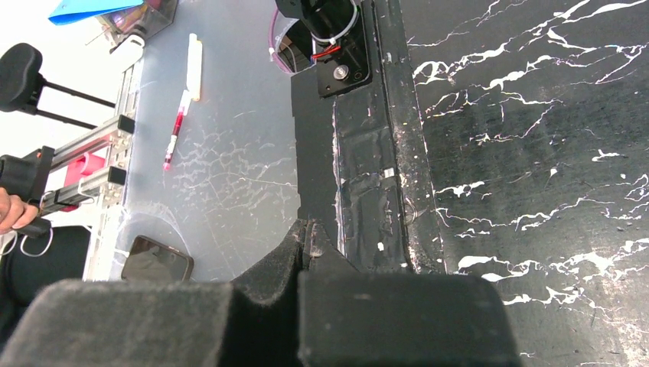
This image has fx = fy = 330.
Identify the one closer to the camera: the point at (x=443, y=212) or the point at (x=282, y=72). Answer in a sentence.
In this photo, of the point at (x=443, y=212) and the point at (x=282, y=72), the one closer to the camera is the point at (x=443, y=212).
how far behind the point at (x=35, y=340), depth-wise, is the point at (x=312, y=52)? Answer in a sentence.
From the viewpoint, the point at (x=312, y=52) is farther than the point at (x=35, y=340) by approximately 0.412m.
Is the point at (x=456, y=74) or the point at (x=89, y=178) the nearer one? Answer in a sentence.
Comparing the point at (x=456, y=74) and the point at (x=89, y=178), the smaller distance from the camera belongs to the point at (x=456, y=74).
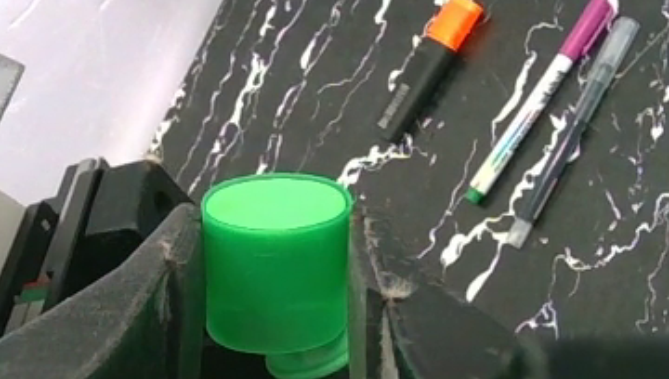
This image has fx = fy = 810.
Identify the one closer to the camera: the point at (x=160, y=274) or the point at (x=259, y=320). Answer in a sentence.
In this photo, of the point at (x=160, y=274) and the point at (x=259, y=320), the one closer to the camera is the point at (x=160, y=274).
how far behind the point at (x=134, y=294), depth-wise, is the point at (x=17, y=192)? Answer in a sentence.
From the viewpoint, the point at (x=17, y=192) is farther than the point at (x=134, y=294) by approximately 0.591m.
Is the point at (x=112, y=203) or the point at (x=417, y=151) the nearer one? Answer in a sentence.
Comparing the point at (x=112, y=203) and the point at (x=417, y=151), the smaller distance from the camera belongs to the point at (x=112, y=203).
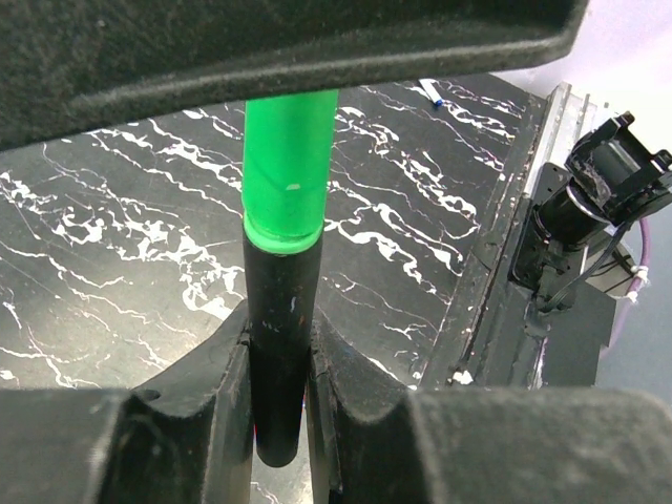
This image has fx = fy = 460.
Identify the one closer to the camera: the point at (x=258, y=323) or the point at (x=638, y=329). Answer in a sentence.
In this photo, of the point at (x=258, y=323) and the point at (x=638, y=329), the one closer to the camera is the point at (x=258, y=323).
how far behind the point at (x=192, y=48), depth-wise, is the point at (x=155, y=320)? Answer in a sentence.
From the viewpoint, the point at (x=155, y=320) is farther than the point at (x=192, y=48) by approximately 0.314m.
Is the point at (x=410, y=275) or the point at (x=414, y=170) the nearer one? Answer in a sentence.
Comparing the point at (x=410, y=275) and the point at (x=414, y=170), the smaller distance from the camera belongs to the point at (x=410, y=275).
